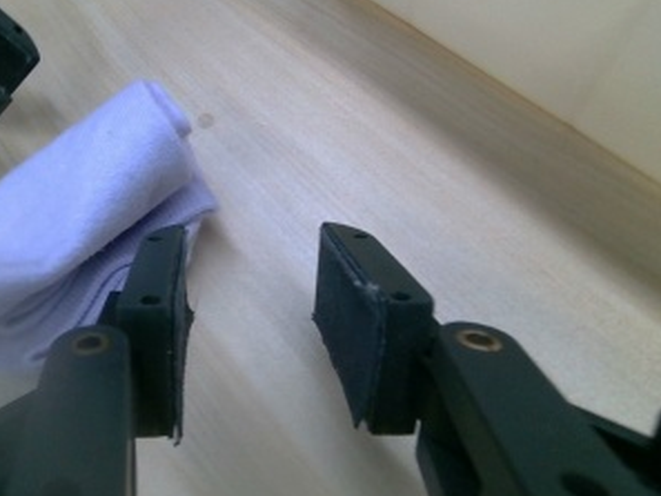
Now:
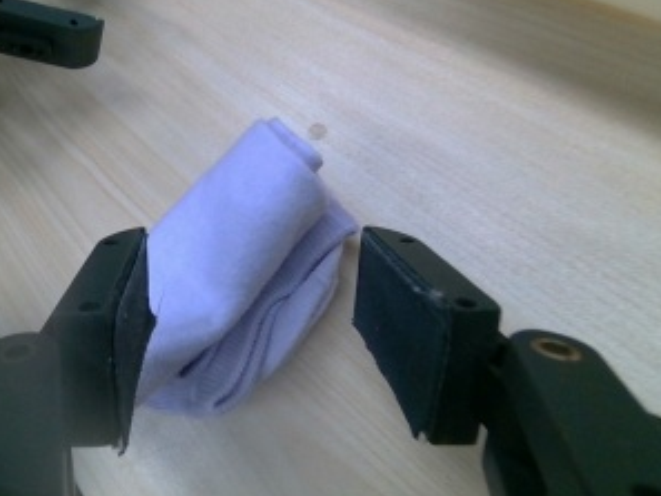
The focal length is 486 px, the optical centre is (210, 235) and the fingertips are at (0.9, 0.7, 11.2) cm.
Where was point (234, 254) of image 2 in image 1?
[81, 199]
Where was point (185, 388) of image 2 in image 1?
[9, 339]
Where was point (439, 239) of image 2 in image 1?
[292, 236]
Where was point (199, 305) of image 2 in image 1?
[37, 248]
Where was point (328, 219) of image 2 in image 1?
[189, 192]
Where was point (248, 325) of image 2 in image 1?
[88, 285]
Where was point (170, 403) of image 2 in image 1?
out of view
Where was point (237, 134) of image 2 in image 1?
[117, 91]
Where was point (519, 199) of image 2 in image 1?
[367, 211]
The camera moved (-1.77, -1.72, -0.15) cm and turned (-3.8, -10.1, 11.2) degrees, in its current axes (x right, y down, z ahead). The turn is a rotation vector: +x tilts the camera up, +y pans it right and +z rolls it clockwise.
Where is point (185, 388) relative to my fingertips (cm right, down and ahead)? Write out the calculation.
Match in image 1: (9, 339)
Lens distortion: small
With the camera's turn undone = (9, 339) rotated by (3.8, 10.1, -11.2) degrees = (124, 328)
Parallax in x = 124 − 185 = -61 px
Pixels from centre = 124 − 210 = -86 px
Depth = (focal length × move right − pixels from centre × move ahead) / parallax = (486 × (-1.77) − (-86) × (-0.15)) / (-61) = (-860.22 − 12.9) / (-61) = -873.12 / (-61) = 14.3 cm
Right of the camera = (x − centre x) × depth / focal length = (185 − 210) × 14.3 / 486 = -0.7 cm
Down from the camera = (y − centre y) × depth / focal length = (388 − 235) × 14.3 / 486 = 4.5 cm
From the fingertips = (right, down, depth) − fingertips = (-0.7, 4.5, 14.3) − (0.9, 0.7, 11.2) = (-1.6, 3.8, 3.1) cm
Would the fingertips close on that exact spot? no
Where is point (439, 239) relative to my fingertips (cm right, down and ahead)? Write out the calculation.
Match in image 1: (292, 236)
Lens distortion: small
With the camera's turn undone = (292, 236) rotated by (3.8, 10.1, -11.2) degrees = (379, 178)
Parallax in y = 178 − 239 = -61 px
Pixels from centre = 178 − 235 = -57 px
Depth = (focal length × move down − pixels from centre × move ahead) / parallax = (486 × (-1.72) − (-57) × (-0.15)) / (-61) = (-835.92 − 8.55) / (-61) = -844.47 / (-61) = 13.8 cm
Right of the camera = (x − centre x) × depth / focal length = (439 − 210) × 13.8 / 486 = 6.5 cm
Down from the camera = (y − centre y) × depth / focal length = (239 − 235) × 13.8 / 486 = 0.1 cm
From the fingertips = (right, down, depth) − fingertips = (6.5, 0.1, 13.8) − (0.9, 0.7, 11.2) = (5.6, -0.6, 2.6) cm
Would the fingertips close on that exact spot? no
